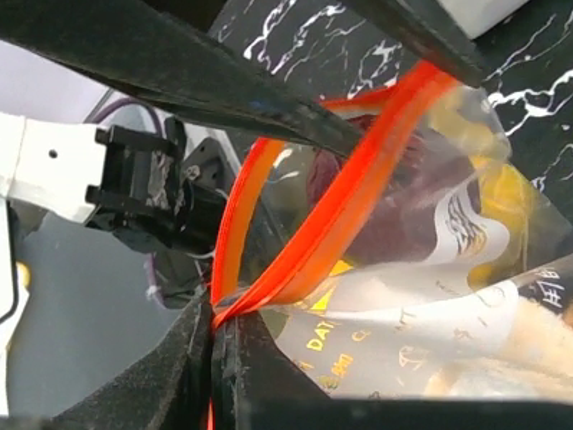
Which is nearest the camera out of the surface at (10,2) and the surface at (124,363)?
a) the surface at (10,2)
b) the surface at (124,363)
a
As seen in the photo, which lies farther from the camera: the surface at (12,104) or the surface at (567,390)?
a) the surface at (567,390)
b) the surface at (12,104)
b
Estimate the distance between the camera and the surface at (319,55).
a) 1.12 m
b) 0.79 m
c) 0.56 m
c
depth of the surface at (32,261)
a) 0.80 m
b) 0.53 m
a
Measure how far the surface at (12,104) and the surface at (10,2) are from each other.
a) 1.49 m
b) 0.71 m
b
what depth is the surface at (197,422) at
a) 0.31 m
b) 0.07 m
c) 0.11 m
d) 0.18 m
c
